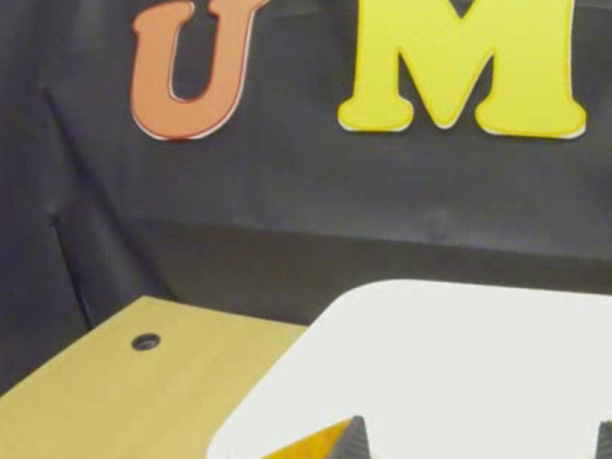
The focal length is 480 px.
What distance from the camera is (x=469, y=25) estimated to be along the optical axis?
551 mm

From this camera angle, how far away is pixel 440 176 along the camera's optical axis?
2.076 feet

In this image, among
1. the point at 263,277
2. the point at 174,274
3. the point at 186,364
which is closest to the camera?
the point at 186,364

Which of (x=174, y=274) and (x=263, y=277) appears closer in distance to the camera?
(x=263, y=277)

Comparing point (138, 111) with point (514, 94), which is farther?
point (138, 111)

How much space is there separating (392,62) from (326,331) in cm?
50.3

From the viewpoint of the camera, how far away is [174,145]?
835 mm

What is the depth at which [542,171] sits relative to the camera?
55.8cm

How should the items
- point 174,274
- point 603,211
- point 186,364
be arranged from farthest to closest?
point 174,274, point 186,364, point 603,211

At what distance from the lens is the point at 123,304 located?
1040 millimetres

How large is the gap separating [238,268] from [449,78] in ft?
1.663

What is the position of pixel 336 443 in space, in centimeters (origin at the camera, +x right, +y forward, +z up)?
(0.5, 13.7, -7.7)

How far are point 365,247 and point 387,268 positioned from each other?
4.9 centimetres

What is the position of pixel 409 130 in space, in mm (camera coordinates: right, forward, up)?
(141, 638, 159)

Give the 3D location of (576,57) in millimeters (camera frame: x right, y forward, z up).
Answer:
(326, 493, 264)

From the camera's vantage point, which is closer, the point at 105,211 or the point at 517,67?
the point at 517,67

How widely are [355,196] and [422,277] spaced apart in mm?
171

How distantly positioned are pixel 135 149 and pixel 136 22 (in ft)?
0.953

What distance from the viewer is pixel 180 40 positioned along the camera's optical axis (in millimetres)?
783

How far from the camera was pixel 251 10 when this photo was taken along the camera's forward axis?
70.8 centimetres

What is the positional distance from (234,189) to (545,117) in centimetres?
50.9

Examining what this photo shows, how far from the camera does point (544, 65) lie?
0.517 meters

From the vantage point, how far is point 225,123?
0.774 m
